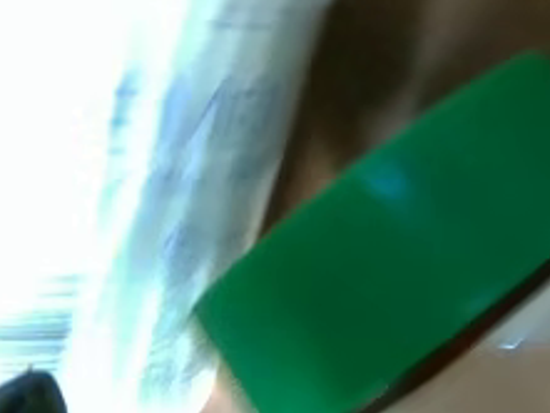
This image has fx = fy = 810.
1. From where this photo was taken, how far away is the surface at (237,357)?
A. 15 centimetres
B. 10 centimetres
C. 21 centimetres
B
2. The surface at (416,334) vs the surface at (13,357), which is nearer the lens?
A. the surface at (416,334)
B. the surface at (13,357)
A
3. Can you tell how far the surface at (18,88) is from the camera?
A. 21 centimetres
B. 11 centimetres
B
